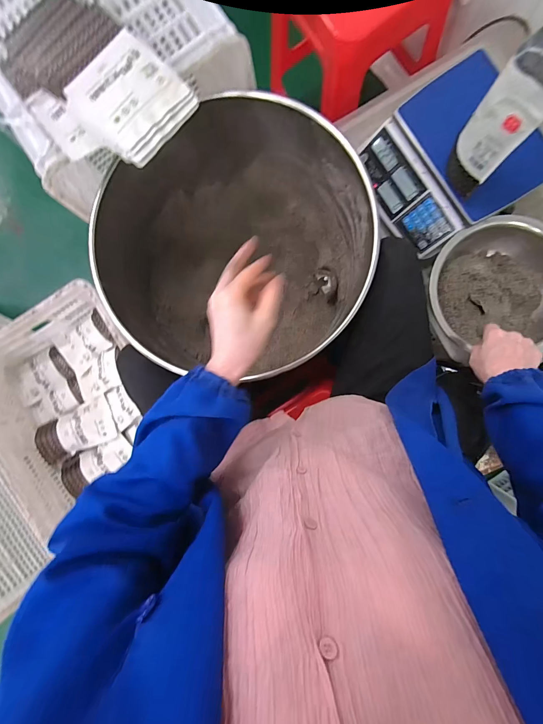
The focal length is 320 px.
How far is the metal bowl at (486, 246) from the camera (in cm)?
64.4
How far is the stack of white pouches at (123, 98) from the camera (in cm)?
49.8
